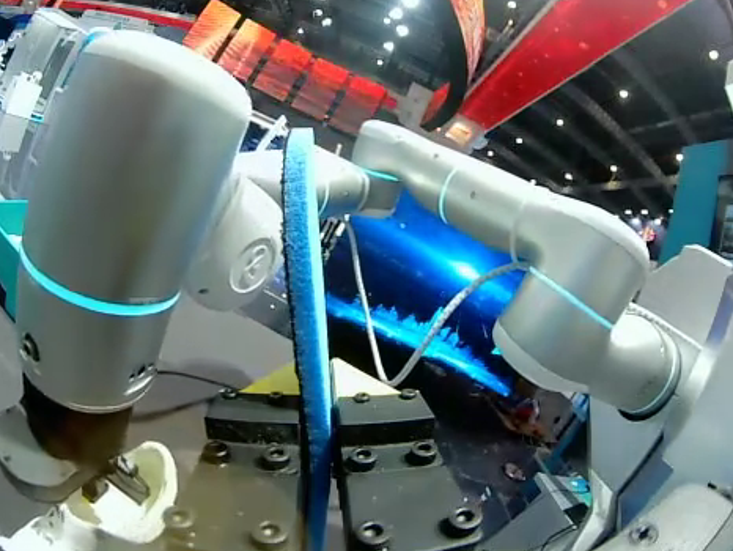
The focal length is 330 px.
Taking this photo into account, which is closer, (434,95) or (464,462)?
(464,462)

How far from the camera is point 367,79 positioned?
6000mm

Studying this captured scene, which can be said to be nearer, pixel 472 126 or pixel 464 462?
pixel 464 462

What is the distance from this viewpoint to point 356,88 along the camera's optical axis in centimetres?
601.6

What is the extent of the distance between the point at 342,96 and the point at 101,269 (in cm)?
693.5

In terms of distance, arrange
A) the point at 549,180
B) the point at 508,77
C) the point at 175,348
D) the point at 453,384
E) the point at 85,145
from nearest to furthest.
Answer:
the point at 85,145 < the point at 175,348 < the point at 453,384 < the point at 508,77 < the point at 549,180

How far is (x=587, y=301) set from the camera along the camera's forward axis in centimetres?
26.5

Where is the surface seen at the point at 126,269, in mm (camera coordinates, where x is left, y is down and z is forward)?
(98, 0, 112)

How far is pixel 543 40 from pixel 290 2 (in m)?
4.83

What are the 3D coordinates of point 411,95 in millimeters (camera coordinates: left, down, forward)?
(-1001, -3677, 6130)

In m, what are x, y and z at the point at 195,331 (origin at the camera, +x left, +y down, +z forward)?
(0.415, 0.147, 0.737)

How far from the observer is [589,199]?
6.21m

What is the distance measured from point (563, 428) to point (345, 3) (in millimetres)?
7059

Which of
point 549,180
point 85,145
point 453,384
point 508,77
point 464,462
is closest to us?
point 85,145

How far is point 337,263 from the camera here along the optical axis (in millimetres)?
2293

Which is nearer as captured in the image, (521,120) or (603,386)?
(603,386)

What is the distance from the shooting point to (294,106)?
5959mm

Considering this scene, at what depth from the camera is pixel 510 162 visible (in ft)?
23.26

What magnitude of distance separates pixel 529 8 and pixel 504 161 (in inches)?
162.01

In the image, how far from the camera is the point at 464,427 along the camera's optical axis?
261.0cm

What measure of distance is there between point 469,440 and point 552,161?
6.53m

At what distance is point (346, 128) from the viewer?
6.21m

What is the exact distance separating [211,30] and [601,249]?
24.968 ft
